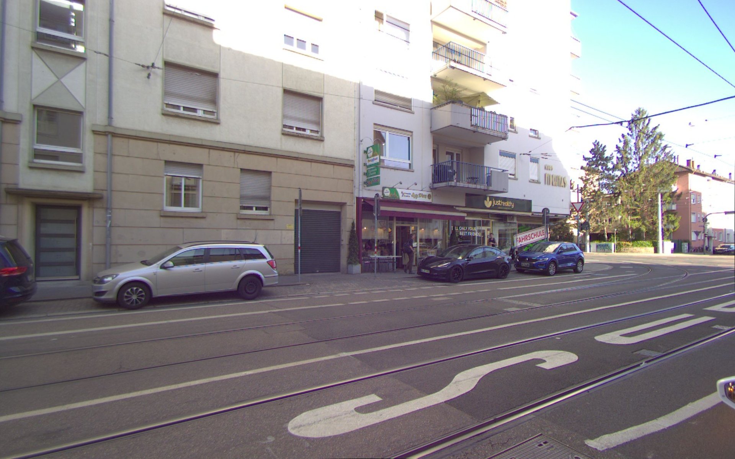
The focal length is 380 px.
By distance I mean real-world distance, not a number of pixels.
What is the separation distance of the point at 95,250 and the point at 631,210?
217 feet

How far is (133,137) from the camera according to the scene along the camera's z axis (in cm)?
1210

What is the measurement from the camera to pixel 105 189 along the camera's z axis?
11623 mm

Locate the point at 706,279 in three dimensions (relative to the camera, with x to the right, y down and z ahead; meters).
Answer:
(12.22, 1.63, 13.68)

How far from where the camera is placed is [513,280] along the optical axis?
1422cm

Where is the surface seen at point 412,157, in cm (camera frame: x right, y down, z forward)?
(208, -358, 1864)

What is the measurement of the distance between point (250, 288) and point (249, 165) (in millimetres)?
5529

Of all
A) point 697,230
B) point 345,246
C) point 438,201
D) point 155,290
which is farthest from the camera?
point 697,230

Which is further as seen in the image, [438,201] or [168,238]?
[438,201]

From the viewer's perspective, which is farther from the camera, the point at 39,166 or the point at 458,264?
the point at 458,264

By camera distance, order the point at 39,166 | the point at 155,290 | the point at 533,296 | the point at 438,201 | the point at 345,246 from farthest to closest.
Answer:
1. the point at 438,201
2. the point at 345,246
3. the point at 39,166
4. the point at 533,296
5. the point at 155,290

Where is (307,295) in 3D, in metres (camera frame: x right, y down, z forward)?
(-1.77, 1.69, 10.56)

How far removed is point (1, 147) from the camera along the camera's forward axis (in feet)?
34.1

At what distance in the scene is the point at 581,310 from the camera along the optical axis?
25.6ft

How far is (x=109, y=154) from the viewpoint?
38.4 feet

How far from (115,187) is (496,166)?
1677 centimetres

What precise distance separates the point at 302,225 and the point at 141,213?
5.76 metres

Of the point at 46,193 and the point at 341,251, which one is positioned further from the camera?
the point at 341,251

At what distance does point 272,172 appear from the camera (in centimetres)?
1462

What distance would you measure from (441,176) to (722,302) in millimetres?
12843

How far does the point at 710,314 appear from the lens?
24.6ft

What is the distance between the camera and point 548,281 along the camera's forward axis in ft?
44.2

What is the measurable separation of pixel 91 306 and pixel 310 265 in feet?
27.1
